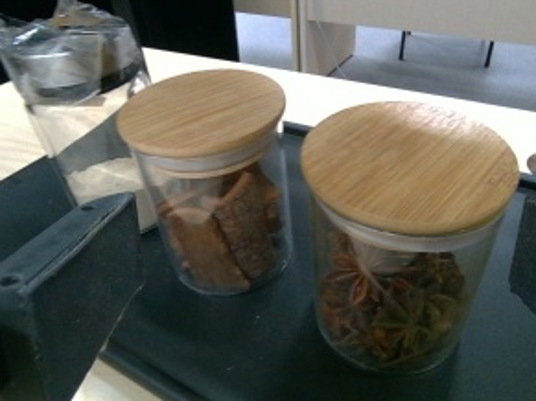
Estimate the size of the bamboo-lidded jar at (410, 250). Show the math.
Physical size: about 10.4 cm
Edge pixels: (410, 103), (410, 372)
Apparent size = 372 - 103 = 269 px
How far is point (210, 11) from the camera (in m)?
1.30
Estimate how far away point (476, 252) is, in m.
0.12
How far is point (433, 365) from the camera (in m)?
0.16
